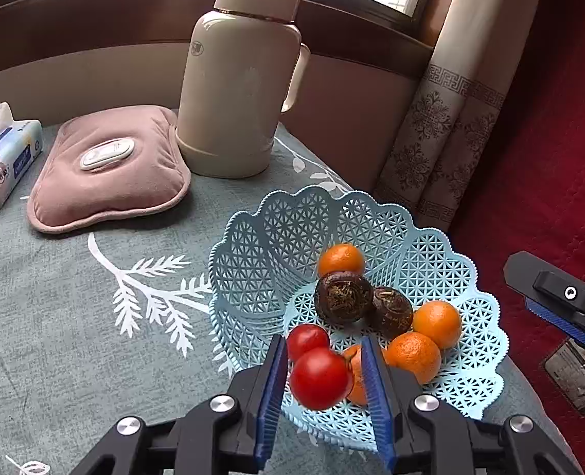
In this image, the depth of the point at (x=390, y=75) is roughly 0.737 m.
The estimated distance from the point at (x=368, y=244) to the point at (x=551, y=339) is 0.857 m.
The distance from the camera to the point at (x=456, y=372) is 0.194 m.
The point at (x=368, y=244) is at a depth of 0.284 m.
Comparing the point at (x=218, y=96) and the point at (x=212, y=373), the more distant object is the point at (x=218, y=96).
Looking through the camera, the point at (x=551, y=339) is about 0.679 m away.
